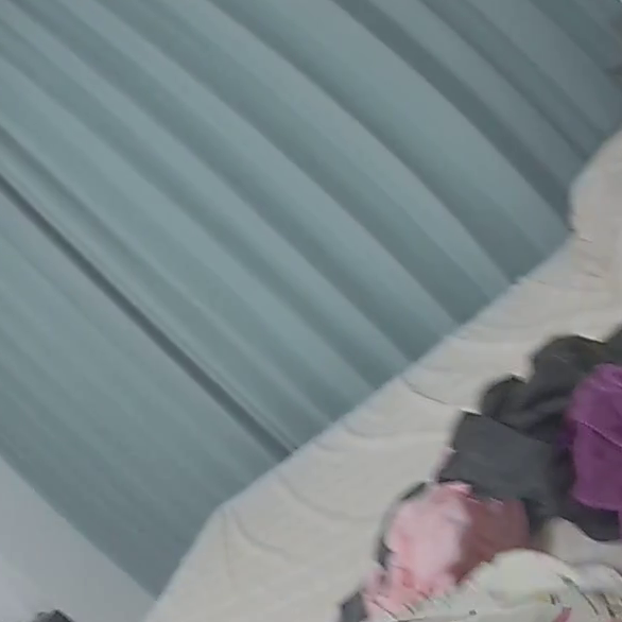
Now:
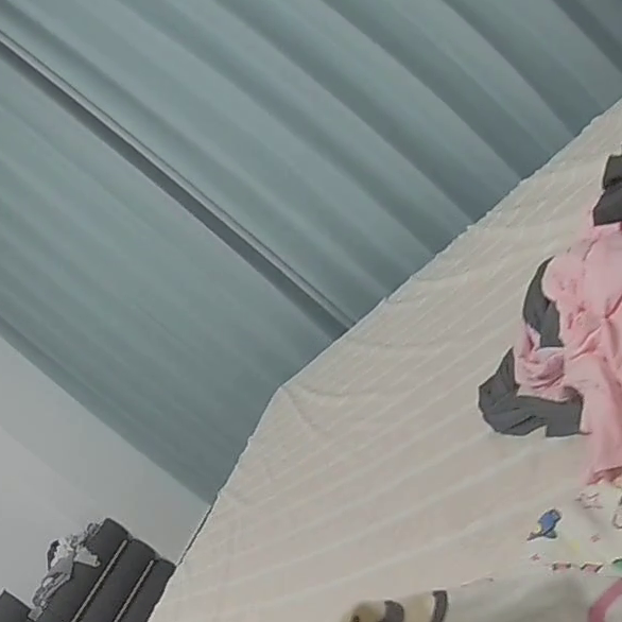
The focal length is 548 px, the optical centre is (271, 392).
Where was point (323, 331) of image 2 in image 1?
[265, 452]
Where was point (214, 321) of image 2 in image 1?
[163, 431]
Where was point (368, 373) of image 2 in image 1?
[281, 525]
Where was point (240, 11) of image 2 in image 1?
[190, 140]
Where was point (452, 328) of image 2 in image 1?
[351, 503]
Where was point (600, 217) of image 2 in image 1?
[449, 473]
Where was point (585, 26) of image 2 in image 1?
[525, 170]
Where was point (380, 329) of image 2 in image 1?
[302, 476]
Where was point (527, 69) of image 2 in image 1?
[465, 213]
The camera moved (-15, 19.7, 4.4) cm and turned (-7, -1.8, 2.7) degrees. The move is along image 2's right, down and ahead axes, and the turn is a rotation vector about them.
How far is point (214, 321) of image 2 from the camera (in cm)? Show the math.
In image 1: (163, 431)
Lens distortion: small
Corrected for the turn = (163, 431) rotated by (7, 1.8, -2.7) degrees = (181, 369)
Parallax in y = 369 - 321 = 48 px
Pixels from centre = 369 - 392 = -23 px
Depth = (focal length * move down - pixels from centre * move ahead) / parallax = (548 * 19.7 - (-23) * 4.4) / 48 = (10795.6 - (-101.2)) / 48 = 10896.8 / 48 = 227.0 cm
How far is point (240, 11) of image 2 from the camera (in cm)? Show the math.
In image 1: (190, 140)
Lens distortion: too large to triangulate
Depth: about 146.3 cm
